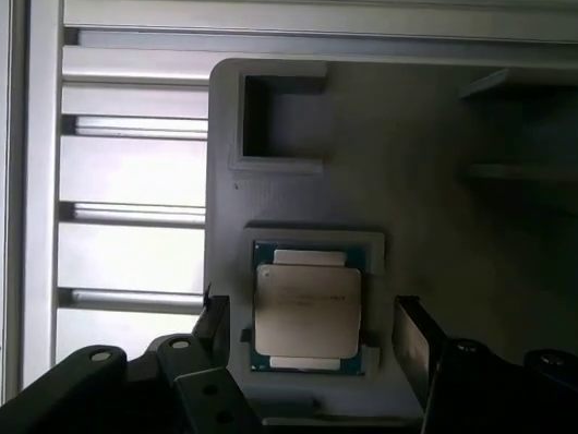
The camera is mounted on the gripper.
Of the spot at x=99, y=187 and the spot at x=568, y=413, the spot at x=568, y=413 is higher.
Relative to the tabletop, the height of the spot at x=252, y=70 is 4.4 cm.
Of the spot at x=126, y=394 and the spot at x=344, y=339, the spot at x=344, y=339 is lower.
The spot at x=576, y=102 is 4.1 cm above the tabletop.
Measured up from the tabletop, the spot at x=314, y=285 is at 2.2 cm.
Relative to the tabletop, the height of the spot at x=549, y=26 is 0.0 cm.
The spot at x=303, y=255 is 2.0 cm above the tabletop.
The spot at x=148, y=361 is 8.8 cm above the tabletop.
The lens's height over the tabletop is 19.3 cm.
